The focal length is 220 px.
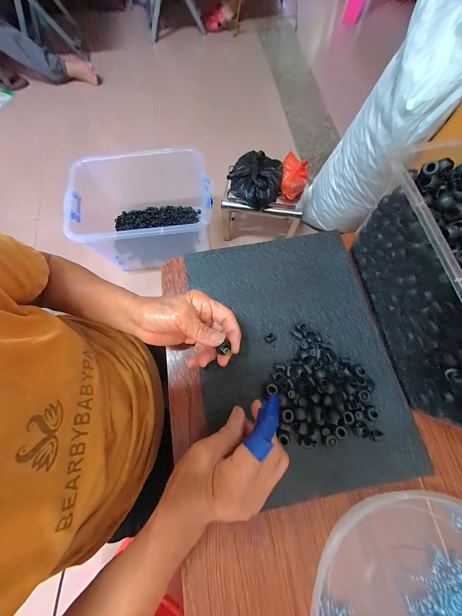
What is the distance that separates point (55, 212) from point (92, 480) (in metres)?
2.119

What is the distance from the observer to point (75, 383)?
23.4 centimetres

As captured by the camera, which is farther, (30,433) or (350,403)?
(350,403)

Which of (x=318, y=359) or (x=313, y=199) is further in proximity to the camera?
(x=313, y=199)

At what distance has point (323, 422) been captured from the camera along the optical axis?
0.834 ft

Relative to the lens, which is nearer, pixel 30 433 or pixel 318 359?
pixel 30 433

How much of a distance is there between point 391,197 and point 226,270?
217 mm

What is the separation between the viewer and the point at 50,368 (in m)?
0.213

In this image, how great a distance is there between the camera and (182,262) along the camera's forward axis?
0.338 metres

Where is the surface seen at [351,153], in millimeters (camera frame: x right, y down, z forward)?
(342, -437, 614)

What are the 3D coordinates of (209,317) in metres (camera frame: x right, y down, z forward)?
(-0.025, 0.011, 0.259)

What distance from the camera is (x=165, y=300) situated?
0.774ft

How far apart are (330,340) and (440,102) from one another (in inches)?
20.54

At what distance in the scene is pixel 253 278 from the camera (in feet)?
1.057

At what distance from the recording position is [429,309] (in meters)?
0.219

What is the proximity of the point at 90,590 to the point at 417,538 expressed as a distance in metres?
0.338

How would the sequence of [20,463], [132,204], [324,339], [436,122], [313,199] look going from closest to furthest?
[20,463], [324,339], [436,122], [313,199], [132,204]

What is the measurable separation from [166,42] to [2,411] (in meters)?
2.519

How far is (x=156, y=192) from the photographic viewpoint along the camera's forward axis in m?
1.032

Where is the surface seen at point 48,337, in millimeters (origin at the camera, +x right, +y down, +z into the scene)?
(-186, 30, 221)

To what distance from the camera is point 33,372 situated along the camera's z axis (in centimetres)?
19.7

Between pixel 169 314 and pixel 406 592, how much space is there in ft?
1.228

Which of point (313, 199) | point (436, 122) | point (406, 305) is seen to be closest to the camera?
point (406, 305)
